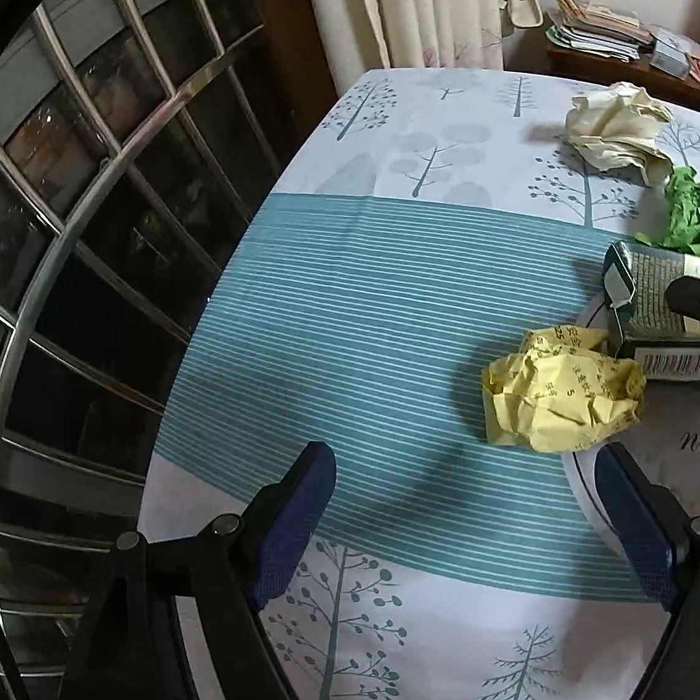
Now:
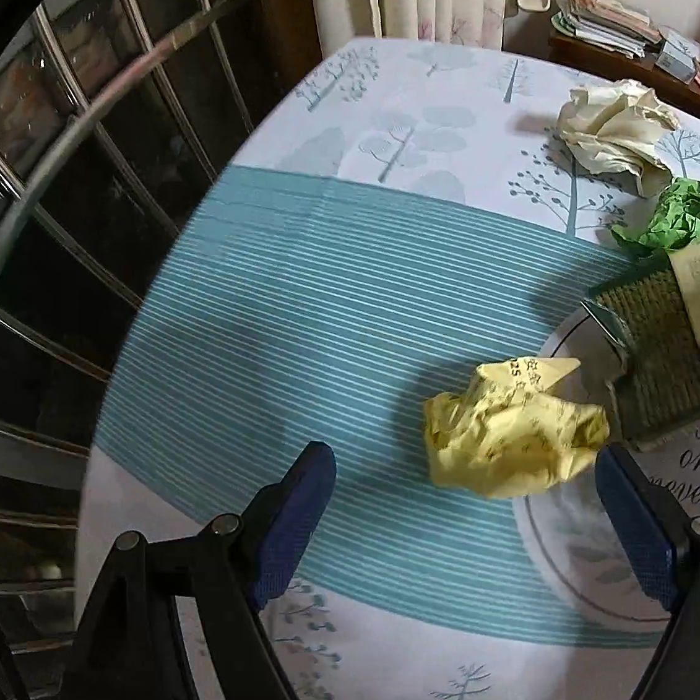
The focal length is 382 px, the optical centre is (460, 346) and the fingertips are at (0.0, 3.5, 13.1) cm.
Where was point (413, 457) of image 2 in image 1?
[469, 429]
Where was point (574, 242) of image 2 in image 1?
[592, 232]
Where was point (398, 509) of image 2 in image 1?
[457, 477]
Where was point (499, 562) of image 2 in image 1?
[555, 520]
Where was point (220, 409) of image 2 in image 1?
[283, 404]
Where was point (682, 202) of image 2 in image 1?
[691, 196]
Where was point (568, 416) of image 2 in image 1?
[609, 368]
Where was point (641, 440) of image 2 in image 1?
[675, 393]
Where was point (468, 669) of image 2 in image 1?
[532, 633]
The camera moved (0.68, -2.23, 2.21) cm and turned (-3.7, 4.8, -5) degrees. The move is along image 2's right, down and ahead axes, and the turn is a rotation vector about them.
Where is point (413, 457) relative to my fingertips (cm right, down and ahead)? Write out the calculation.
In image 1: (469, 429)
Lens distortion: small
Without the rotation = (469, 429) rotated by (3.7, -4.8, 5) degrees = (431, 403)
Disparity in y = 403 − 457 = -54 px
Pixels from centre = 403 − 346 = 57 px
Depth = (focal length × move down − pixels from centre × move ahead) ÷ disparity = (382 × (-2.23) − 57 × 2.21) ÷ (-54) = (-851.86 − 125.97) ÷ (-54) = -977.83 ÷ (-54) = 18.1 cm
Right of the camera ≈ -2.3 cm
Down from the camera ≈ 5.5 cm
Offset = (right, down, depth) − fingertips = (-2.3, 5.5, 18.1) − (0.0, 3.5, 13.1) = (-2.3, 2.0, 5.0) cm
Between the fingers? no
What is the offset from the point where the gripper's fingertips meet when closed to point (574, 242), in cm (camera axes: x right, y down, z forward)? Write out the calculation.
In image 1: (592, 232)
Lens distortion: too large to triangulate
Depth by eye ≈ 22.0 cm
Right of the camera ≈ 6.9 cm
Down from the camera ≈ -6.3 cm
Offset = (right, down, depth) − fingertips = (6.9, -6.3, 22.0) − (0.0, 3.5, 13.1) = (6.9, -9.8, 8.9) cm
Between the fingers? no
